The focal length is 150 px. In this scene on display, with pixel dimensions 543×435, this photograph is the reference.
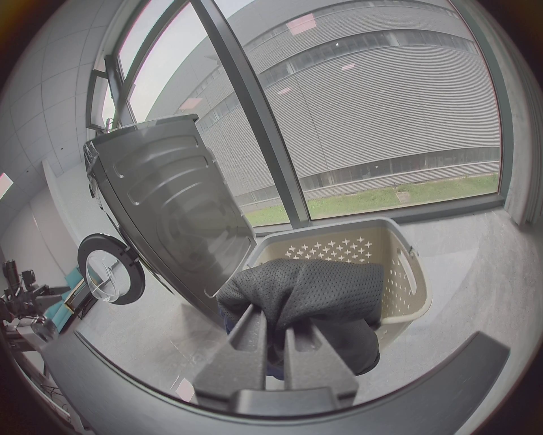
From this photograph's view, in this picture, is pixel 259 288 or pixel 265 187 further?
pixel 265 187

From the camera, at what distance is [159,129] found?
34.4 centimetres

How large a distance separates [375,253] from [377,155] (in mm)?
561

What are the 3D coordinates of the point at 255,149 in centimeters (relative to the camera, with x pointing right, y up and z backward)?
(-9.9, 40.8, -84.1)

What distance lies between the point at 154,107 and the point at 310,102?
4.504 ft

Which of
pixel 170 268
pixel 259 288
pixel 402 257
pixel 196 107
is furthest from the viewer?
pixel 196 107

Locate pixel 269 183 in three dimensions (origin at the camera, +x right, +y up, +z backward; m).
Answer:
(-0.016, 0.217, -0.952)

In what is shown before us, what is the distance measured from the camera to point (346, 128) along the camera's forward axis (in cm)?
61.6

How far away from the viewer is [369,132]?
0.580m

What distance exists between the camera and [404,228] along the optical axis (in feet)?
2.061

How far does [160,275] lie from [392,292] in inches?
25.02

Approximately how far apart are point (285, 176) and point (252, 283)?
2.366 feet

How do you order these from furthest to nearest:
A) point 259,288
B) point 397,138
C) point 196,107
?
point 196,107 > point 397,138 > point 259,288

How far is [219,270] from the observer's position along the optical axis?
49.2cm

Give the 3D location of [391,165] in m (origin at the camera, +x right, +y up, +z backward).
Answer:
(0.634, 0.268, -0.615)

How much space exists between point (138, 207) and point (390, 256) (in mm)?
659

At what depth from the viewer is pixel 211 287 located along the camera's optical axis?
0.453 metres

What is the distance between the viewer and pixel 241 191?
1083 mm

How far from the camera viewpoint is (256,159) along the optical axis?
88.0cm

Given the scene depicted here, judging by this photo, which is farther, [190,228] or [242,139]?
[242,139]

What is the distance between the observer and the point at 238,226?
59.9 centimetres

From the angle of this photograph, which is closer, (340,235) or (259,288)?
(259,288)

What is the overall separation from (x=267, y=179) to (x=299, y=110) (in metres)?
0.451
